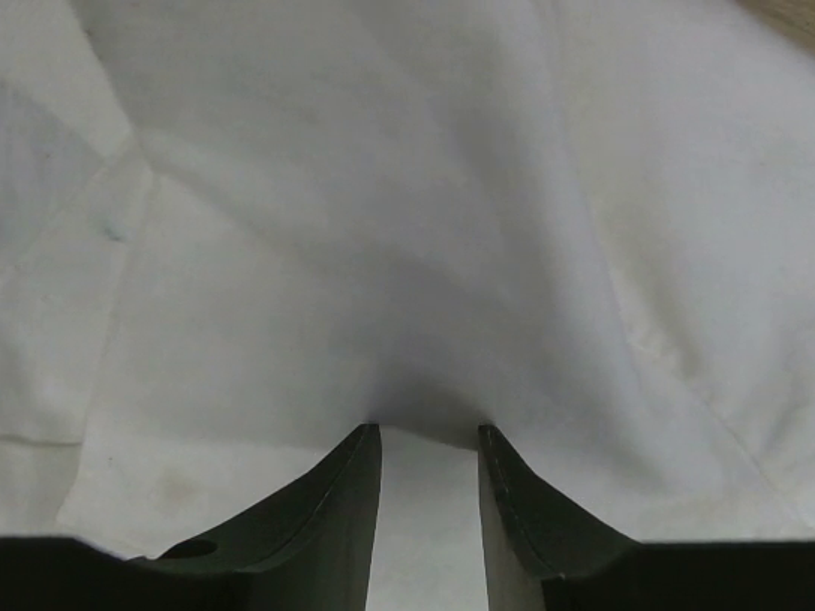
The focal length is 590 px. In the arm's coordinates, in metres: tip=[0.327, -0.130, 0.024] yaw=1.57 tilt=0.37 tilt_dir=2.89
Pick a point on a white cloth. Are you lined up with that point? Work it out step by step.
White cloth: pixel (616, 231)
Spot straight below the gripper: (424, 417)
Gap right in the image ≈ 0.045 m
Gap up in the image ≈ 0.050 m
Image right, in the arm's axes = (cos(yaw), sin(yaw)) = (cos(1.57), sin(1.57)) = (0.001, 1.000)
Image up, in the arm's axes = (-sin(yaw), cos(yaw)) = (-1.000, 0.001)
Move = gap right × image right + gap up × image up = 0.045 × (0.001, 1.000) + 0.050 × (-1.000, 0.001) = (-0.050, 0.045) m
Target = tip + move = (0.327, -0.130) + (-0.050, 0.045) = (0.277, -0.085) m
Distance to move = √((-0.050)² + 0.045²) = 0.067 m
Lined up (within 0.02 m)? 0.067 ≥ 0.02, so no
